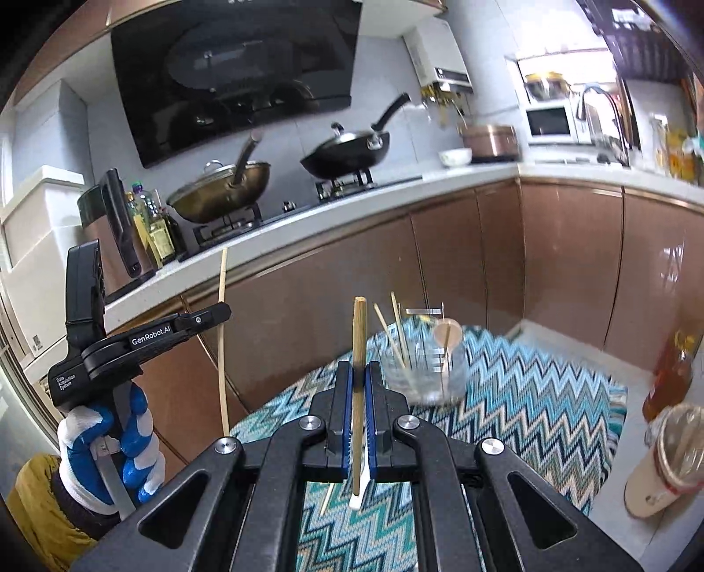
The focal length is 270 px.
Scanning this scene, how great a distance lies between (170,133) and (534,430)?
1.291 m

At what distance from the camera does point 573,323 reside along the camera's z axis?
0.885 meters

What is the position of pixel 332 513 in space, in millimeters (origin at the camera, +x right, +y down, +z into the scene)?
(-37, 309, 303)

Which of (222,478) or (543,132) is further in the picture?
(543,132)

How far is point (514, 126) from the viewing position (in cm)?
113.9

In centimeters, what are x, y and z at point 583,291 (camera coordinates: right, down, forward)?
(88.6, -3.0, 79.8)

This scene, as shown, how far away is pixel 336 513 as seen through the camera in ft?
0.988

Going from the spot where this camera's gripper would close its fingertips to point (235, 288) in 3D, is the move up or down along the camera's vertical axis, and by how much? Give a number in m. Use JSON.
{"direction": "up", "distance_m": 0.059}

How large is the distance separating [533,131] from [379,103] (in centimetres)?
87.0

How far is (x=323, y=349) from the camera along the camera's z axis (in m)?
0.641

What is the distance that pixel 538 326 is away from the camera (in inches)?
42.07

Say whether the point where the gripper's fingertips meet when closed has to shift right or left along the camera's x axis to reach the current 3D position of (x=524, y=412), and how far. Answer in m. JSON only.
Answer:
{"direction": "right", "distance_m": 0.280}

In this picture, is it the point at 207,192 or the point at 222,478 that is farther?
the point at 207,192

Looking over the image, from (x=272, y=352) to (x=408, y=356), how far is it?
0.308 meters

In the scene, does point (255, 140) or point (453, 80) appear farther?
point (453, 80)

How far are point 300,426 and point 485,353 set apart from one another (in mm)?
540

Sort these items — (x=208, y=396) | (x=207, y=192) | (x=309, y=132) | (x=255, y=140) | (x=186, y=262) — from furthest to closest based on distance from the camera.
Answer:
(x=309, y=132) > (x=207, y=192) > (x=208, y=396) > (x=186, y=262) > (x=255, y=140)

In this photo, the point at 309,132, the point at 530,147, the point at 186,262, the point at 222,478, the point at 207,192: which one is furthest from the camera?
the point at 530,147

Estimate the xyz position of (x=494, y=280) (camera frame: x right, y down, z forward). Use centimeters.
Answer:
(51.0, -7.4, 92.9)

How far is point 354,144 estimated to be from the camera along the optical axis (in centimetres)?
70.7

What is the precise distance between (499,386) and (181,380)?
649 millimetres

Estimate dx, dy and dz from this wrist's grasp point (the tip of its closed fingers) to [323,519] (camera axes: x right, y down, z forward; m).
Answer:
(-0.052, 0.281, 0.165)

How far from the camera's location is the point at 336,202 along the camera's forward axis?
1.969ft

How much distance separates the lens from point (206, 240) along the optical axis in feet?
2.304

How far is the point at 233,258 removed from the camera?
0.480 m

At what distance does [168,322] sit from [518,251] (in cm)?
116.4

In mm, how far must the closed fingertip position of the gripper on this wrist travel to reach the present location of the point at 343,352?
554
